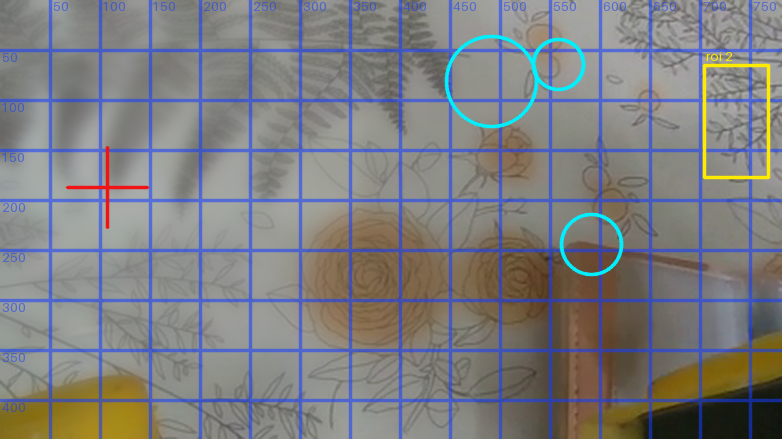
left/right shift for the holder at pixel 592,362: Right 2.6 centimetres.
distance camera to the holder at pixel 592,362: 20.8 centimetres.
